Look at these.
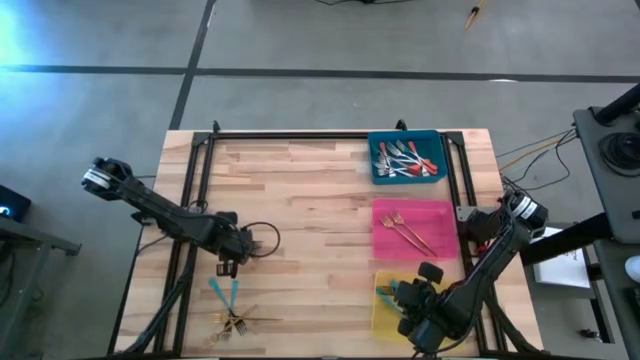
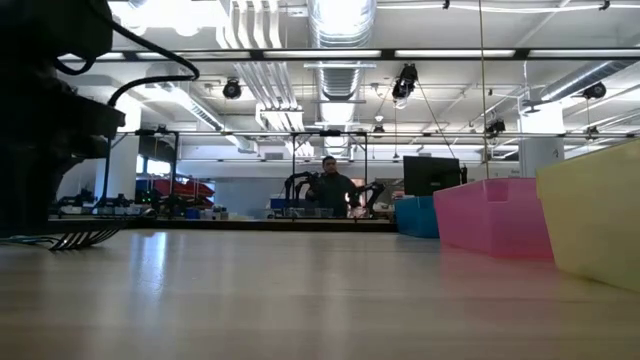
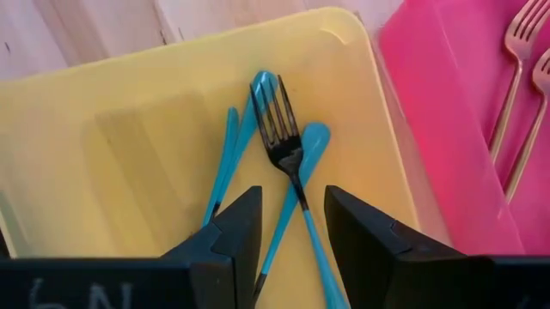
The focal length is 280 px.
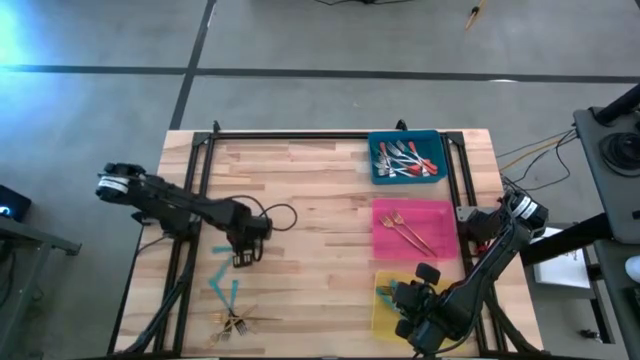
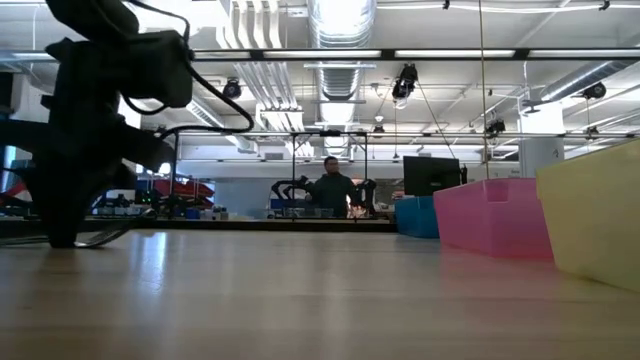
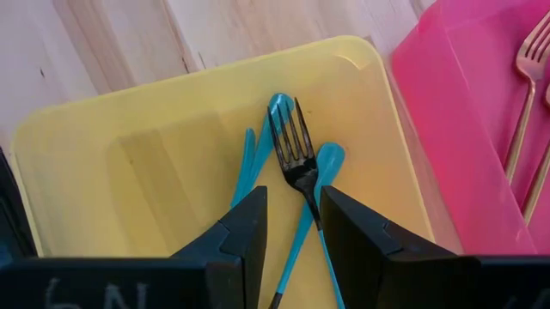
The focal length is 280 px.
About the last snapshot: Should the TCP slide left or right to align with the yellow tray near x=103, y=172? Left.
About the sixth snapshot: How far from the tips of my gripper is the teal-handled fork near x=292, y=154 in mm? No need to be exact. About 96 millimetres.
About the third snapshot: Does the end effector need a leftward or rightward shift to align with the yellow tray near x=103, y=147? Left.
